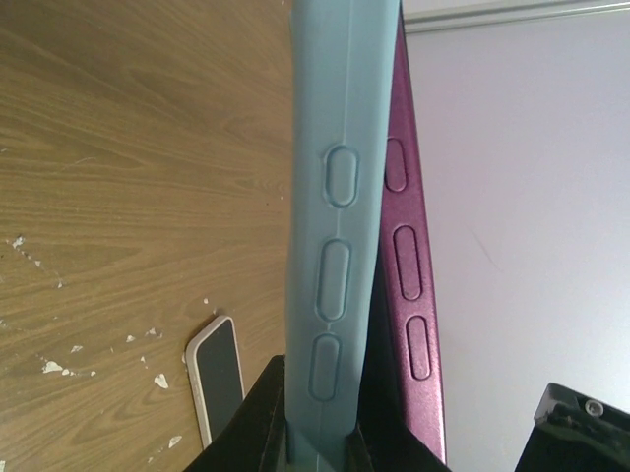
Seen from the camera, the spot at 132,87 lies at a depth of 0.30 m.
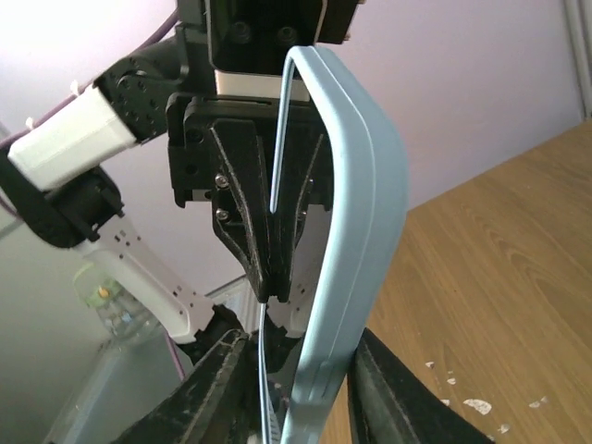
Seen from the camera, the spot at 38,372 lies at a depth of 1.03 m.
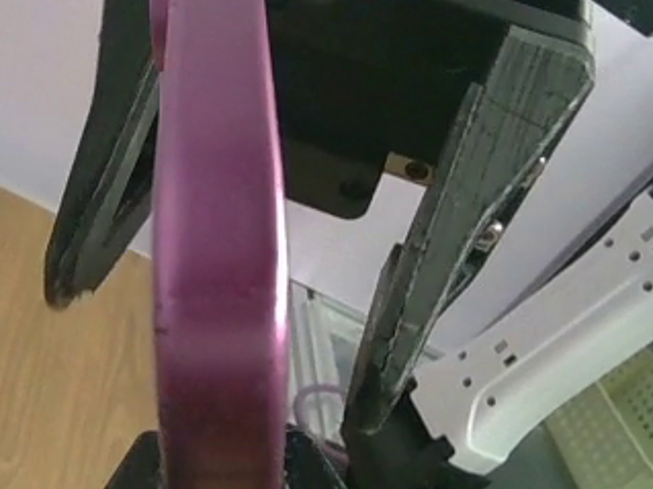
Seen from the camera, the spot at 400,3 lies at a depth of 0.17 m.
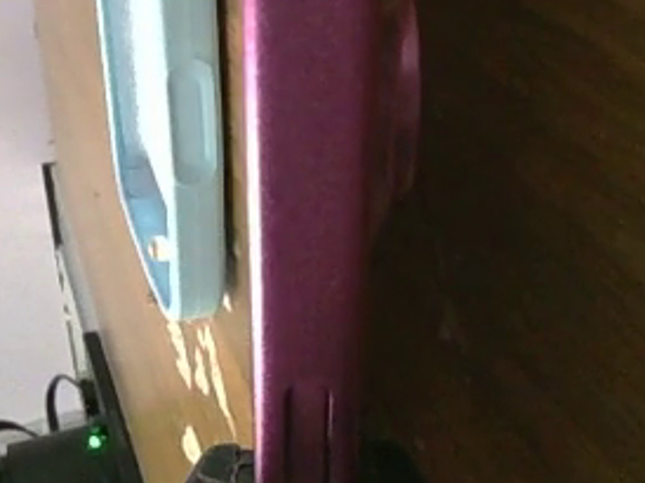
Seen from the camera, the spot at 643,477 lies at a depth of 0.08 m.
